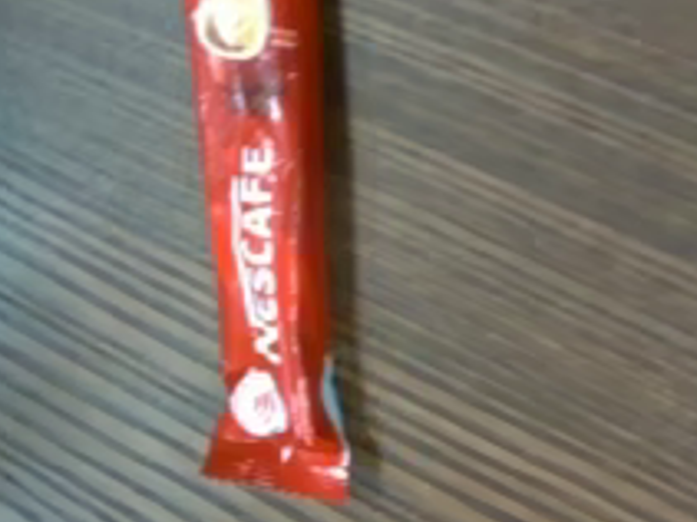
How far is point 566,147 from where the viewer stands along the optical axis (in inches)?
8.17

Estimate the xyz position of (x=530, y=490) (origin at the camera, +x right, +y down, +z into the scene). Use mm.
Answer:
(37, 47, 231)

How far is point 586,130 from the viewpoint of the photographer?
206 millimetres

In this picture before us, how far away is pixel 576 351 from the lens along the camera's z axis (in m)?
0.219

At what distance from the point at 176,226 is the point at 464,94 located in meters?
0.074

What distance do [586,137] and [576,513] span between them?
7.8 cm

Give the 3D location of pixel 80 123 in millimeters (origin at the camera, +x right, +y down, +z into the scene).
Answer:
(-63, -32, 245)

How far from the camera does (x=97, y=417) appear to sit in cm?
26.8

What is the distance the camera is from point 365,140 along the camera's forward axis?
8.71 inches

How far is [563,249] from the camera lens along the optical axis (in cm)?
21.4

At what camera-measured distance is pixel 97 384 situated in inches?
10.44

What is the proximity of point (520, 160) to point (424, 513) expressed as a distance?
0.270 feet

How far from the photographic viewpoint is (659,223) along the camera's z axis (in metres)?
0.206

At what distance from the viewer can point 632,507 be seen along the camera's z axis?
0.224m

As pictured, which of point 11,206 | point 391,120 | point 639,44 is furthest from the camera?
point 11,206

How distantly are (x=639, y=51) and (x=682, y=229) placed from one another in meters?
0.034

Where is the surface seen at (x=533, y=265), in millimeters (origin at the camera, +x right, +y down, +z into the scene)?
(35, 1, 216)

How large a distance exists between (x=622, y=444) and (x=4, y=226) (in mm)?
152

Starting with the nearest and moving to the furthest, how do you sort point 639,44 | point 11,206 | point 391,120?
point 639,44, point 391,120, point 11,206

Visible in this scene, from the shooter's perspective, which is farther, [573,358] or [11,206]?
[11,206]

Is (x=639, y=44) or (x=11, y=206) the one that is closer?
(x=639, y=44)

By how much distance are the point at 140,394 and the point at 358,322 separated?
0.063 m
